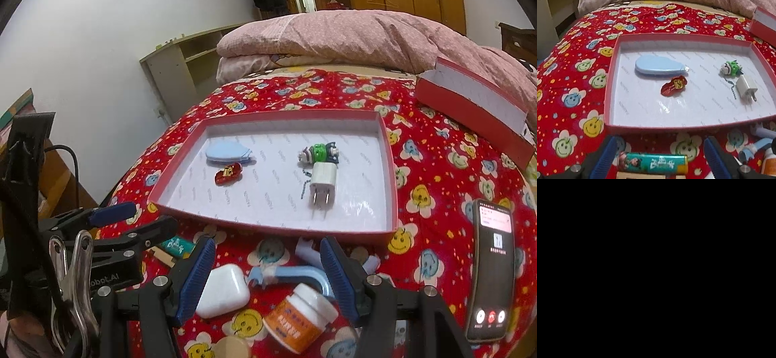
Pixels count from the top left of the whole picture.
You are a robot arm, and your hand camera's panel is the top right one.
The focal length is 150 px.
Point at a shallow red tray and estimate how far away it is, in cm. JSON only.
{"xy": [758, 121], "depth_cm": 17.4}
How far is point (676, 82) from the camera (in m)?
0.209
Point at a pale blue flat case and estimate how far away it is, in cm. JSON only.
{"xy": [658, 65], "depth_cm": 22.7}
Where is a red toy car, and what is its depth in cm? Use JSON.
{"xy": [674, 86], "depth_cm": 20.6}
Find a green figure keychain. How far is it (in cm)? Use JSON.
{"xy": [730, 68], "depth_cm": 23.0}
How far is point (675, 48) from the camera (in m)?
0.272
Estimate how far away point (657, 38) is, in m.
0.255
